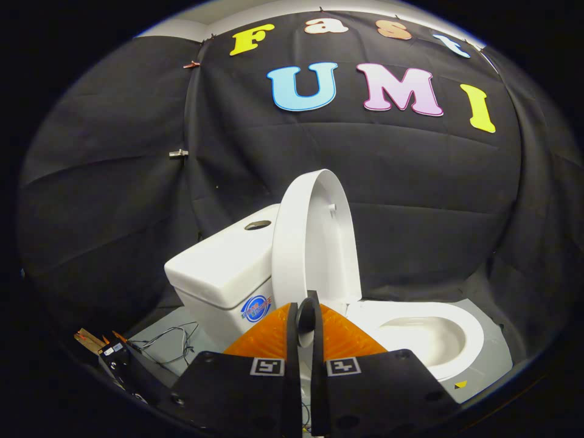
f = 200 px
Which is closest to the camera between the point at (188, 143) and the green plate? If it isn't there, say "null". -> null
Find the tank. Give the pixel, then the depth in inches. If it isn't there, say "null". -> (219, 270), 7 inches
